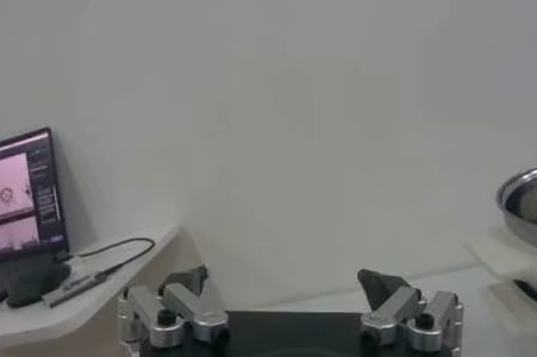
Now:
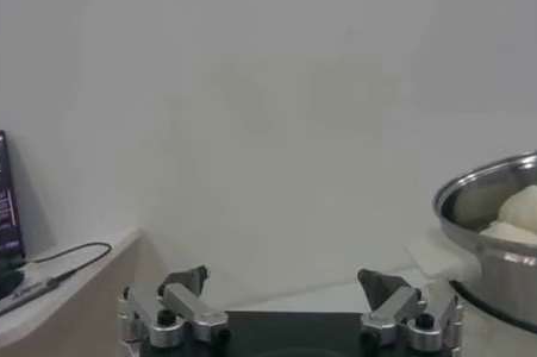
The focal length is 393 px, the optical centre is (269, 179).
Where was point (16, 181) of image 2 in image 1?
[60, 177]
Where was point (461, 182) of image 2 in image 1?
[525, 178]
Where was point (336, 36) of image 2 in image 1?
[381, 29]
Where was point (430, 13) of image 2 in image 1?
[481, 3]
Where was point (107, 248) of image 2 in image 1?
[151, 243]
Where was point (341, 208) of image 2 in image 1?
[384, 206]
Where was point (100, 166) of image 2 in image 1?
[141, 162]
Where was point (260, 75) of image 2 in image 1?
[302, 70]
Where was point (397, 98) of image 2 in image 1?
[445, 92]
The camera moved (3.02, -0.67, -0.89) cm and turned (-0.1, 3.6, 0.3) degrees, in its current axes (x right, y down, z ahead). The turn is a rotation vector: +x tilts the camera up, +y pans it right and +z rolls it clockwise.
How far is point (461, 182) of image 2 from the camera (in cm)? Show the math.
Same point in image 1: (525, 178)
Lens distortion: small
With the camera's turn undone = (525, 178) rotated by (0.1, -3.6, -0.3) degrees = (491, 176)
Shift in x = 491 - 461 = 30 px
Pixels from centre = 491 - 269 = 222 px
Depth = (focal length * move right - pixels from centre * move ahead) / shift = (393 * 3.02 - 222 * (-0.89)) / 30 = (1186.86 - (-197.58)) / 30 = 1384.44 / 30 = 46.1 cm
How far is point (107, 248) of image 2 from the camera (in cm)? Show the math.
Same point in image 1: (151, 243)
Lens distortion: small
With the camera's turn undone = (151, 243) rotated by (0.1, -3.6, -0.3) degrees = (124, 244)
Shift in x = 124 - 107 = 17 px
Pixels from centre = 124 - 269 = -145 px
Depth = (focal length * move right - pixels from centre * move ahead) / shift = (393 * 3.02 - (-145) * (-0.89)) / 17 = (1186.86 - 129.05) / 17 = 1057.81 / 17 = 62.2 cm
